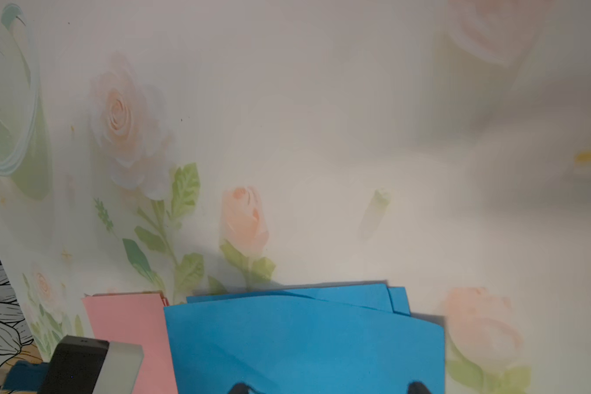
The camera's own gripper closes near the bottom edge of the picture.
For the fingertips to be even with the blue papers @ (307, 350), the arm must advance 9.0 cm.
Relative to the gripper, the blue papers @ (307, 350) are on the left.
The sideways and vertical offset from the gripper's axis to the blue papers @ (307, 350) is 1.7 cm left and 8.4 cm down.
